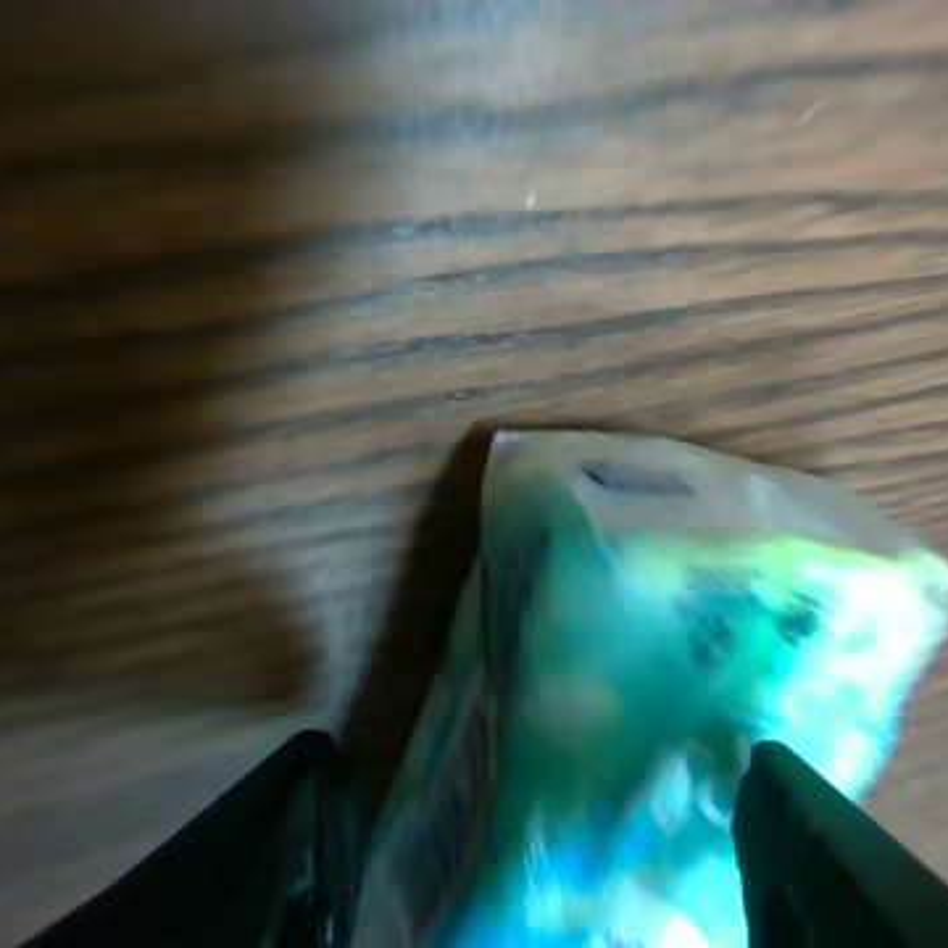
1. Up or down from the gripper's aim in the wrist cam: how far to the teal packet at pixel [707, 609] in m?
0.021 m up.
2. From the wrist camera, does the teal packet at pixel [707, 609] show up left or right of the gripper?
Right, as far as I can tell.
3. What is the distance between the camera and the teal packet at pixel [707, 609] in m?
Somewhere near 0.087 m.
